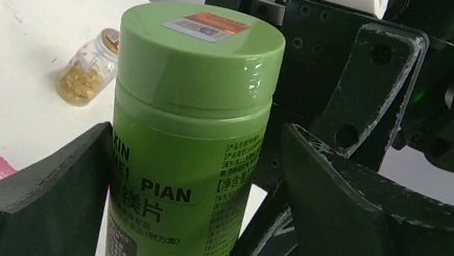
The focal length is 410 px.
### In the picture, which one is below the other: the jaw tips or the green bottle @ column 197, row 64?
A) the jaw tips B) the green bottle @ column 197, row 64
A)

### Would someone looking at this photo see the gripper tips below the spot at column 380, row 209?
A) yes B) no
B)

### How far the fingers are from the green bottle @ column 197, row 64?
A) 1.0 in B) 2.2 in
B)

